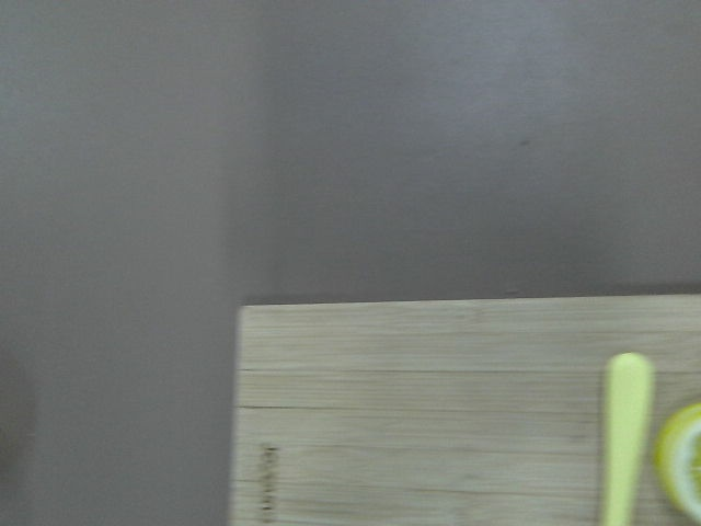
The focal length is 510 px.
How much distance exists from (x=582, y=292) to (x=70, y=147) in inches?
14.86

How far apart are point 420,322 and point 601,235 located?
0.123 meters

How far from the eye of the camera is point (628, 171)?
311mm

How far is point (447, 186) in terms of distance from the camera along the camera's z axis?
0.331 metres

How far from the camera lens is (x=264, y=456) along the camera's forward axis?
0.315 m

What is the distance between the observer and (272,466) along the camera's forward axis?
0.313 meters

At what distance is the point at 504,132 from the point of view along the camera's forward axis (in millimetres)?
327

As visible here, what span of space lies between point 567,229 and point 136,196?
29.9 centimetres

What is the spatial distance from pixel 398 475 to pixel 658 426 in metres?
0.147

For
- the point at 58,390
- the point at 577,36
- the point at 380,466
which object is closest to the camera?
the point at 380,466

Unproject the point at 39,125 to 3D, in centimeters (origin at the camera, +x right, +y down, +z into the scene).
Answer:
(-24.3, -10.6, 39.3)

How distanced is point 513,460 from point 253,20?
342 millimetres

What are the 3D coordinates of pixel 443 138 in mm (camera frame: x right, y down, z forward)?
(60, -81, 334)

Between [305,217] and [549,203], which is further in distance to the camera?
[305,217]

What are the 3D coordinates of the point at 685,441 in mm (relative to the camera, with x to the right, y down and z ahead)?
(172, 93, 260)

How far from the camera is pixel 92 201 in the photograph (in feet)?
1.237

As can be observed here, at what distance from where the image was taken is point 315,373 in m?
0.314

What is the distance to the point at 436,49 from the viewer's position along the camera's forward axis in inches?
13.45

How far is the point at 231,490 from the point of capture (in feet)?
1.093

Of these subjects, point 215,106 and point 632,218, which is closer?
point 632,218

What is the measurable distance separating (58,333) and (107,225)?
0.087m

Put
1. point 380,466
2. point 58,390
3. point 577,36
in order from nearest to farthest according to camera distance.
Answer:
point 380,466 < point 577,36 < point 58,390
